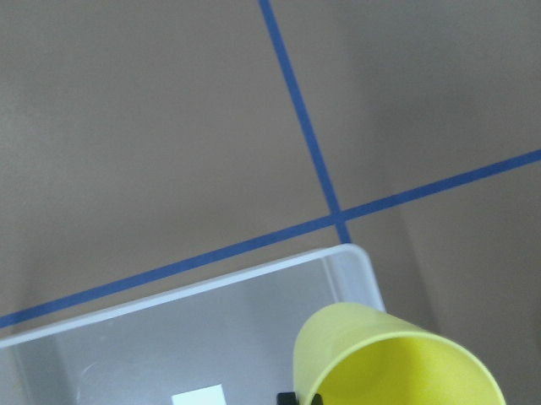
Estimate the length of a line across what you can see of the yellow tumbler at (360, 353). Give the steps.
True span ≈ 8.8 cm
Edges: (293, 353), (472, 353)
Apparent span = 472 - 293 = 179 px
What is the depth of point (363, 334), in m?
0.174
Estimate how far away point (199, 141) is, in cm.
35.9
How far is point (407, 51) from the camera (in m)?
0.366
